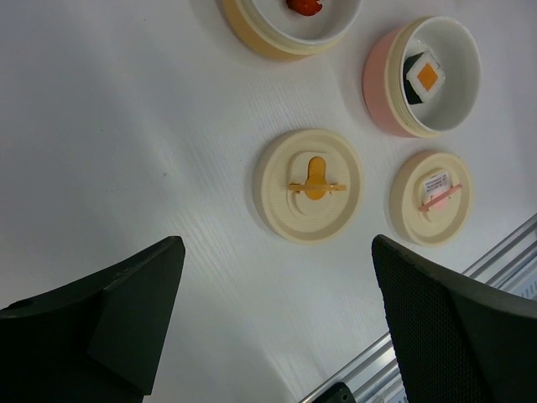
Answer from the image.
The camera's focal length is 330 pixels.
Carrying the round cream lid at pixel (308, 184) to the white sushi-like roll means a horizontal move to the right in the frame.
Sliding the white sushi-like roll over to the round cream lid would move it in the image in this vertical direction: down.
